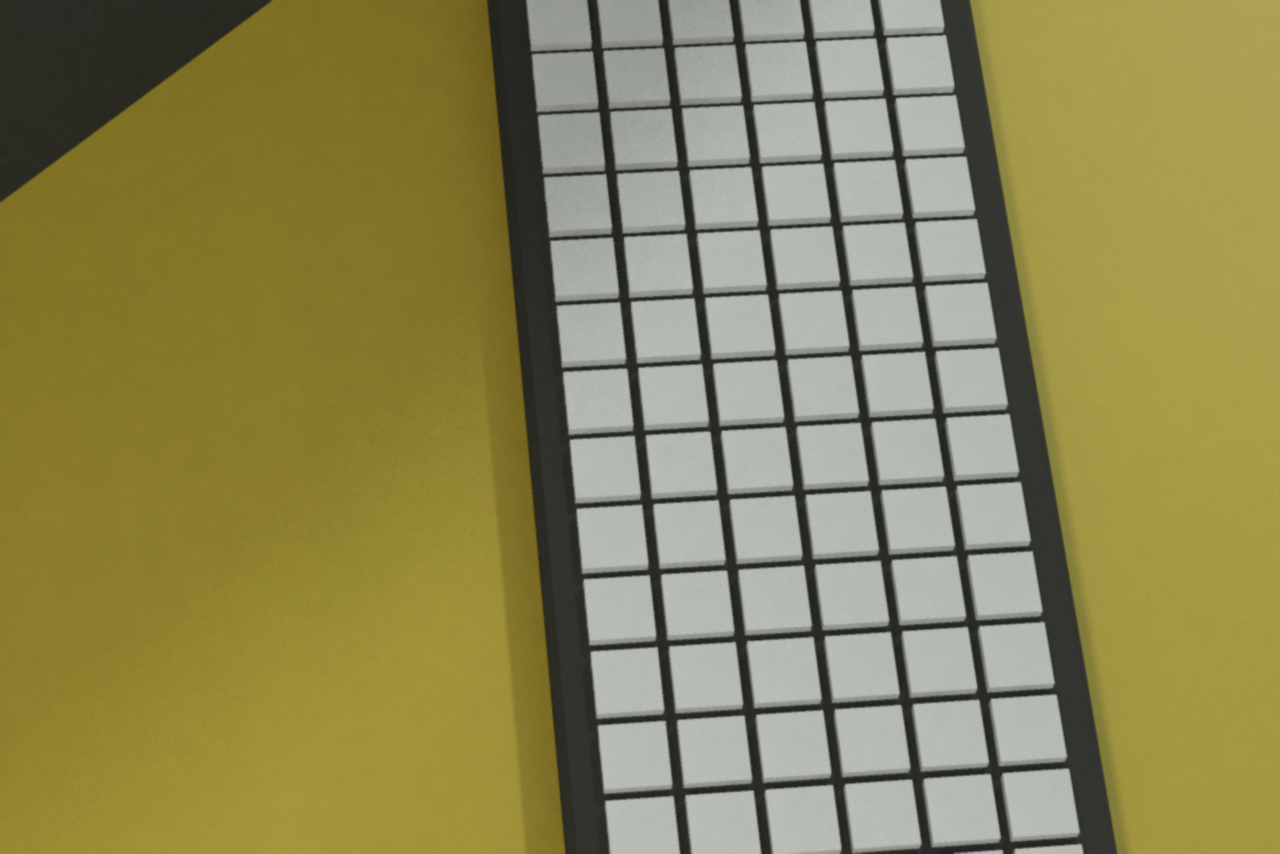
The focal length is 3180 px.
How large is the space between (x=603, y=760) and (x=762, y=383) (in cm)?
10.9

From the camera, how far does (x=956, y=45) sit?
85.3 cm

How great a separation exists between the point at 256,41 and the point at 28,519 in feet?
0.497

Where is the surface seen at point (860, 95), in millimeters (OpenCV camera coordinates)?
(58, -88, 843)

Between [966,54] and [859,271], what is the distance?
77 mm

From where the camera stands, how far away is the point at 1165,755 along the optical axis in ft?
2.558

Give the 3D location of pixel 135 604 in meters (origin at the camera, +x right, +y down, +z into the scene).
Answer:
(-0.124, 0.043, 0.780)

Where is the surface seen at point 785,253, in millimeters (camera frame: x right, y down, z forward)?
(37, -45, 817)

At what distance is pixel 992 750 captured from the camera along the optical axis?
76.2cm

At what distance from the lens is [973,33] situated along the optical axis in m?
0.857

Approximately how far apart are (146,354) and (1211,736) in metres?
0.284

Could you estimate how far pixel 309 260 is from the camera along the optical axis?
2.711ft

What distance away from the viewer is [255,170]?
2.748 ft

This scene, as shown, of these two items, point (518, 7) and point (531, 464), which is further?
point (518, 7)

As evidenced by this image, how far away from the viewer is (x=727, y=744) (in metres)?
0.755

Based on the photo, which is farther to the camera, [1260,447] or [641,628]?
[1260,447]

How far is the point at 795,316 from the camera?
80.9cm

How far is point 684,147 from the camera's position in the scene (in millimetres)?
833

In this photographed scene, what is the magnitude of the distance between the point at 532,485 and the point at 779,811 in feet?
0.352

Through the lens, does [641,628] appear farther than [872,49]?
No

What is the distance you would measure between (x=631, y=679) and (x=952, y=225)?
0.154 m
